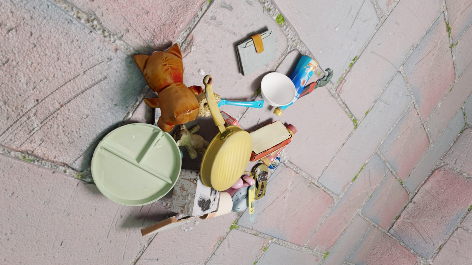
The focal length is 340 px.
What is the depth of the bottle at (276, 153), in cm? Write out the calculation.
Edges: (295, 127), (265, 165)
Actual size ≈ 17.7 cm
Size in the image = √((295 − 265)² + (165 − 127)²) = 48 px
Depth = focal length × actual size ÷ size in the image = 340 × 17.7 ÷ 48 = 125.4 cm
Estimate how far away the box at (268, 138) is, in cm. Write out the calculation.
Edges: (251, 154), (292, 134)
Actual size ≈ 15.7 cm
Size in the image = √((292 − 251)² + (154 − 134)²) = 46 px
Depth = focal length × actual size ÷ size in the image = 340 × 15.7 ÷ 46 = 116.0 cm
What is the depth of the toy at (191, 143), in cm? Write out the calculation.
Edges: (179, 125), (197, 157)
Actual size ≈ 10.9 cm
Size in the image = √((197 − 179)² + (157 − 125)²) = 37 px
Depth = focal length × actual size ÷ size in the image = 340 × 10.9 ÷ 37 = 100.2 cm
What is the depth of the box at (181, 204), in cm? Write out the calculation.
Edges: (195, 170), (143, 235)
Actual size ≈ 25.3 cm
Size in the image = √((195 − 143)² + (235 − 170)²) = 83 px
Depth = focal length × actual size ÷ size in the image = 340 × 25.3 ÷ 83 = 103.6 cm
